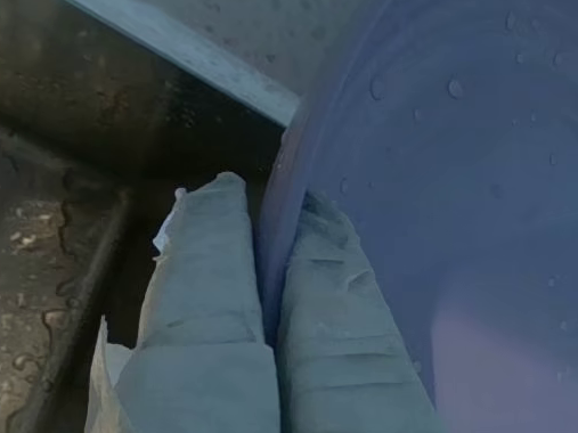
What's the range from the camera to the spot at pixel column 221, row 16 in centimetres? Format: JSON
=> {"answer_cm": 20}
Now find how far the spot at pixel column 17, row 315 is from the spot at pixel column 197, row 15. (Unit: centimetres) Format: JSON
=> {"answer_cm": 25}
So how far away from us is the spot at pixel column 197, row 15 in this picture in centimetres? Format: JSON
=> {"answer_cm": 20}
